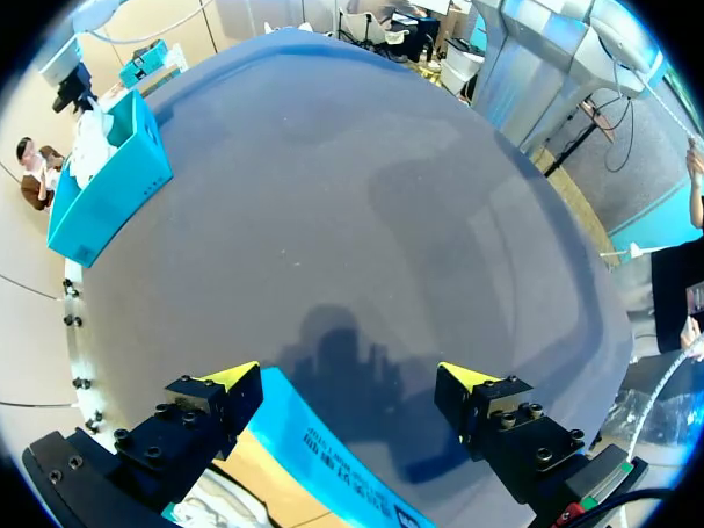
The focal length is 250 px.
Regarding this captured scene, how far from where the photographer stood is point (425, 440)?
0.250m

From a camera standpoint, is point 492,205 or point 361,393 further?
point 492,205

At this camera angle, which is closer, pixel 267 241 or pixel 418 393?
pixel 418 393

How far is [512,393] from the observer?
2.39 inches

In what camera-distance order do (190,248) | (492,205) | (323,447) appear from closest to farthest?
1. (323,447)
2. (190,248)
3. (492,205)

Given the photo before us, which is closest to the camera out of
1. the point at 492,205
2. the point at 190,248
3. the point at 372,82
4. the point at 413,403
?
the point at 413,403

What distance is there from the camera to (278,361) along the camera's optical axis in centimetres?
28.0

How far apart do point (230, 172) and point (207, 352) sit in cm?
29.6

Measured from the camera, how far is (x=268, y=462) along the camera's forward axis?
0.750 feet

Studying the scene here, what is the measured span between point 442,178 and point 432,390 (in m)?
0.329

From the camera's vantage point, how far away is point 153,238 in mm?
328

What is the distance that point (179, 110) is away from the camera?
0.451m

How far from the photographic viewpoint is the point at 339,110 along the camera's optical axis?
0.427m

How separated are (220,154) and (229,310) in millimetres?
296

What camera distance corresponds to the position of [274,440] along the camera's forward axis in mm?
145

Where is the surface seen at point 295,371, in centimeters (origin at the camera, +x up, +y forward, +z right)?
(-13.3, 27.7, -7.0)

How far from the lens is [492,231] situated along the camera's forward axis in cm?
35.0

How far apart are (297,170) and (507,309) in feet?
1.292

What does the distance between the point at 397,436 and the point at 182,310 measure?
1.134ft

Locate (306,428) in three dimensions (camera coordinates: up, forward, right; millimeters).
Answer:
(-168, 207, -46)

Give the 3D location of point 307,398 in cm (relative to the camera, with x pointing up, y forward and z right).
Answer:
(-16.5, 26.6, -5.4)

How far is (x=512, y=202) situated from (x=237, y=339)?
19.73 inches

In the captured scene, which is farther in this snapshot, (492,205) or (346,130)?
(346,130)
